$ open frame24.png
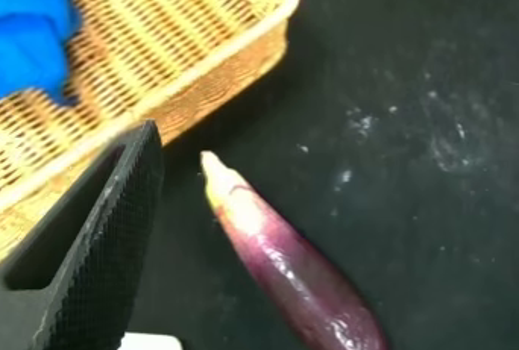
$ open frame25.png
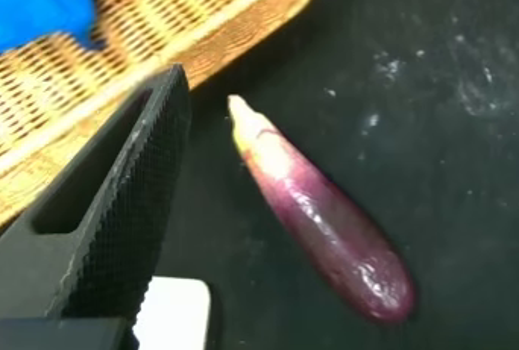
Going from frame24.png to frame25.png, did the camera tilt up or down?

Down

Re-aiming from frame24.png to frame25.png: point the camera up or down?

Down

